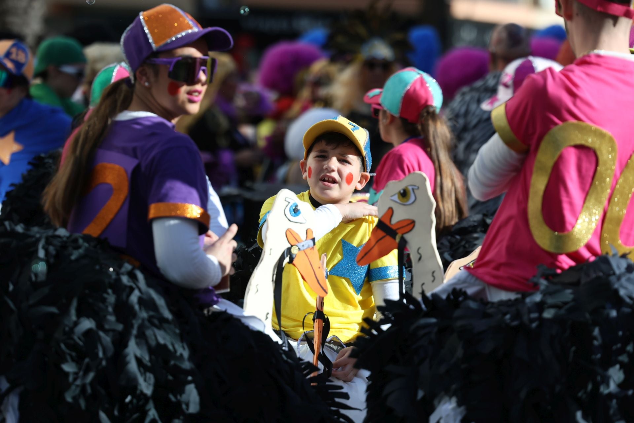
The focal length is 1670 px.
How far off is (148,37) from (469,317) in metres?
1.39

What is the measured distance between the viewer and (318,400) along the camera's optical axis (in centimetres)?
534

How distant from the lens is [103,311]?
4.59 meters

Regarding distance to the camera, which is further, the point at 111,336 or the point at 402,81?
the point at 402,81

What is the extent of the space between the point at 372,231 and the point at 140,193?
3.33 ft

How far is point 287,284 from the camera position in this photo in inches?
253

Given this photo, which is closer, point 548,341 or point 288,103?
point 548,341

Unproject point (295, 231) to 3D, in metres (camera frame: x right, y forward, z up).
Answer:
(-0.07, 5.69, -0.07)

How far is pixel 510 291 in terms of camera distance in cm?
493

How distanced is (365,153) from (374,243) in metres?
0.81

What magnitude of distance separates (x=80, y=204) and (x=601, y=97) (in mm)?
1640

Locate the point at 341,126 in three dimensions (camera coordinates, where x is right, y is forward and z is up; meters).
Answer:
(0.09, 6.31, 0.32)

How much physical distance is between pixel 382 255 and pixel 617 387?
141 cm

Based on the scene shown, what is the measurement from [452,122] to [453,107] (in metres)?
1.77

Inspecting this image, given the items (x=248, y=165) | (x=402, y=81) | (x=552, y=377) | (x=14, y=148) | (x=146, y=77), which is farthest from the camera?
(x=248, y=165)

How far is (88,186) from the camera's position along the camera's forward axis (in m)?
5.14

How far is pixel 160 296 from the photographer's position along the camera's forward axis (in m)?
4.87

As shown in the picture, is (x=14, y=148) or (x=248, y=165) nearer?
(x=14, y=148)

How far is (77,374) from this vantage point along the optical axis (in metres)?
4.53

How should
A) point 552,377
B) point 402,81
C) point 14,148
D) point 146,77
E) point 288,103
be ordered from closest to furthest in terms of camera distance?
1. point 552,377
2. point 146,77
3. point 402,81
4. point 14,148
5. point 288,103

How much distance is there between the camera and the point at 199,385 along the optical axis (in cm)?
486

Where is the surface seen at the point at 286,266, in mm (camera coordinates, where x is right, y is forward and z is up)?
(-116, 6422, -213)

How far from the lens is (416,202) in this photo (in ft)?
18.0
